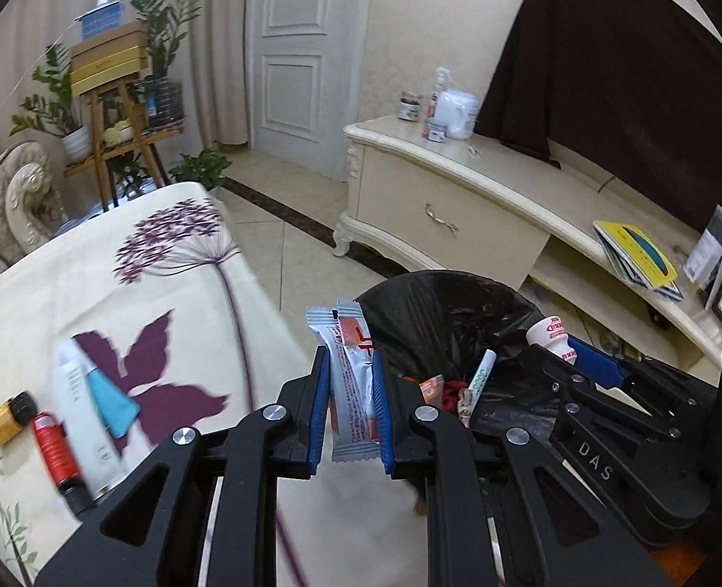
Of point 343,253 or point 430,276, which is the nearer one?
point 430,276

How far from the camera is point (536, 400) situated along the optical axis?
0.948 feet

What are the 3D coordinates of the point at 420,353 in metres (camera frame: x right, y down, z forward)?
(0.068, 0.068, 0.328)

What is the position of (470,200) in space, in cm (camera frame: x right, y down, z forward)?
(28.8, -24.1, 71.5)

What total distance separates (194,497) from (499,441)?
0.08 meters

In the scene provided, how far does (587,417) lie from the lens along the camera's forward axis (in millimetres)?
83

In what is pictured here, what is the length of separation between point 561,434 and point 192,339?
0.20m

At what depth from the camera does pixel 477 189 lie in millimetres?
664

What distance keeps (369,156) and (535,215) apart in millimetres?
510

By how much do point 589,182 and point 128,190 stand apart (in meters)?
1.94

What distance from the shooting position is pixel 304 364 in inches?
6.56

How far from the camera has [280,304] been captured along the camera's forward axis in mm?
994

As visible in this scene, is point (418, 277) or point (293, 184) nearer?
point (418, 277)

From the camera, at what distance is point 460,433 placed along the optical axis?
70 millimetres

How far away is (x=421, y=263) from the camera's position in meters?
0.94

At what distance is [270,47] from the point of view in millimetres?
1273

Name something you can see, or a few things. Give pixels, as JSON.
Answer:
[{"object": "counter", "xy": [38, 282]}]

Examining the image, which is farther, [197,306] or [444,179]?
[444,179]
